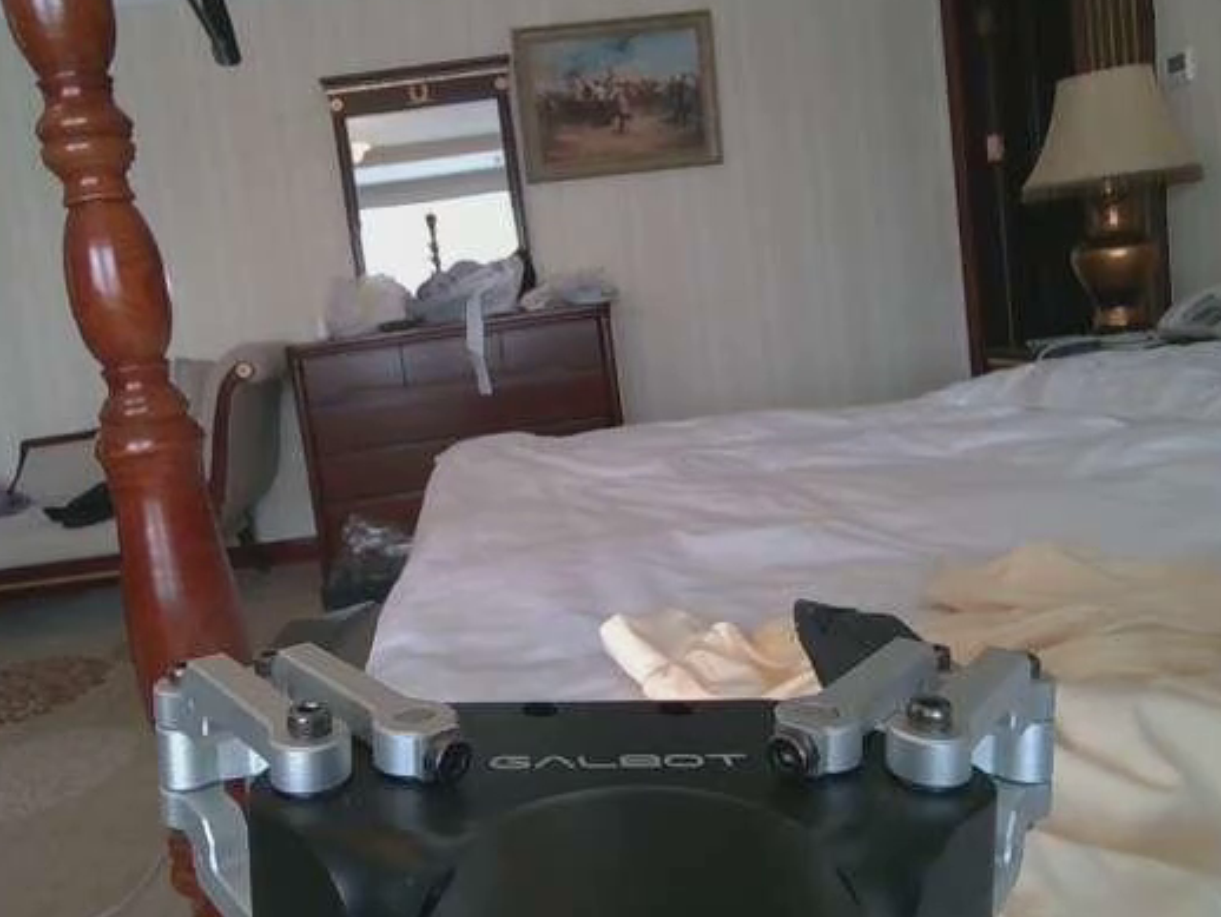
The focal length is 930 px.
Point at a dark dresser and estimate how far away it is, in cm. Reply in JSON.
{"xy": [385, 401], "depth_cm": 334.8}
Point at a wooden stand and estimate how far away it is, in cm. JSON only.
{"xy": [182, 602], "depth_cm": 78.8}
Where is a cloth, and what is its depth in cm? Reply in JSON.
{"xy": [1156, 861], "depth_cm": 30.9}
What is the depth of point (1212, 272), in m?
2.566
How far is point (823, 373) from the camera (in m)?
3.938
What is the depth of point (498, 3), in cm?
371.2
